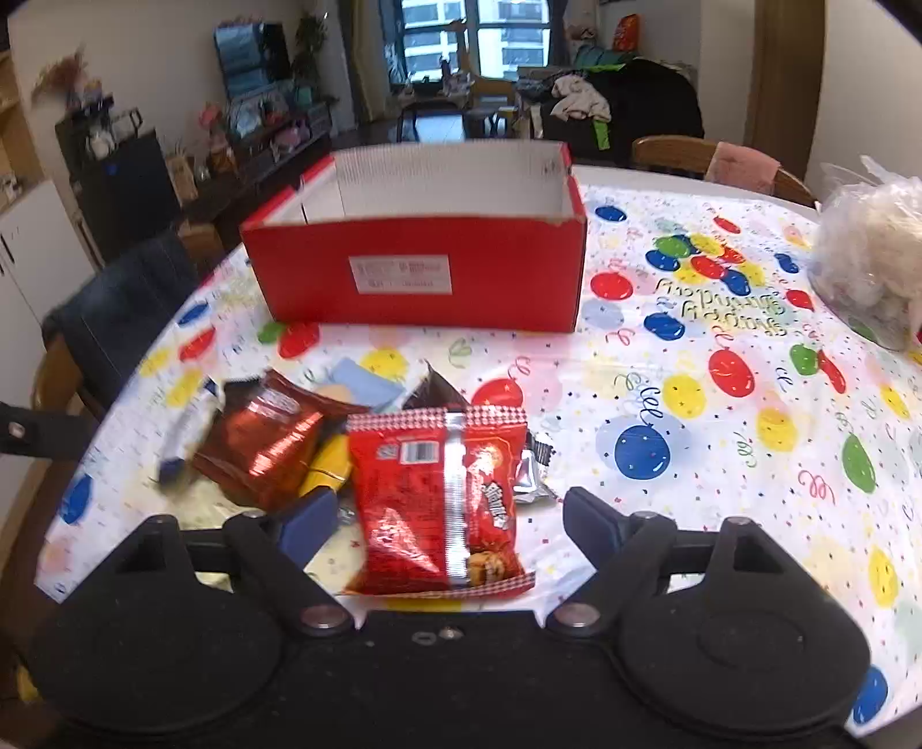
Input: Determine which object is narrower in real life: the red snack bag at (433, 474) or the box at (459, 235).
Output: red snack bag
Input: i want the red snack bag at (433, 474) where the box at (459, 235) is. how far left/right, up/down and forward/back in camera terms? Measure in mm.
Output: right 15; up 154; forward 74
